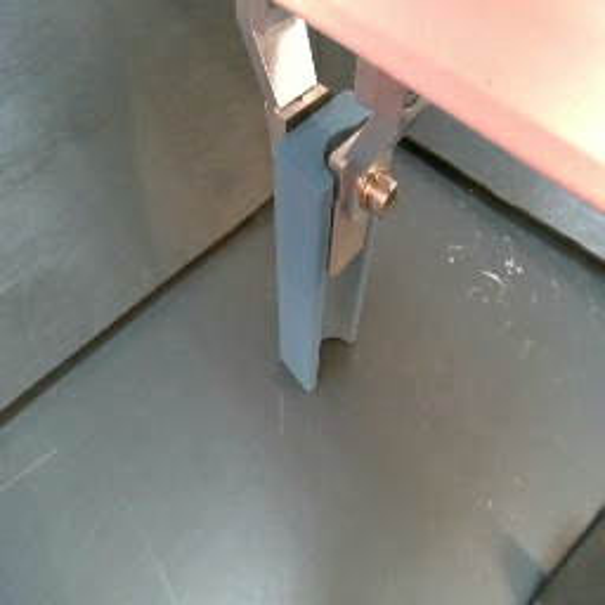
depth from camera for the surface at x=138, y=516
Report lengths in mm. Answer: Its depth is about 165 mm.
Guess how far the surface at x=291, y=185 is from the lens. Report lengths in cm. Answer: The depth is 12.7 cm.
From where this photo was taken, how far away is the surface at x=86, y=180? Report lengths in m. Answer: The camera is 0.198 m from the surface at x=86, y=180.
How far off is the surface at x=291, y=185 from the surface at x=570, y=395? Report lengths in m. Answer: Somewhere around 0.163 m.
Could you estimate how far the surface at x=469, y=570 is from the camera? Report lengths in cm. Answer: 14.9 cm or so.
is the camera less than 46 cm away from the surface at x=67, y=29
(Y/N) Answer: Y
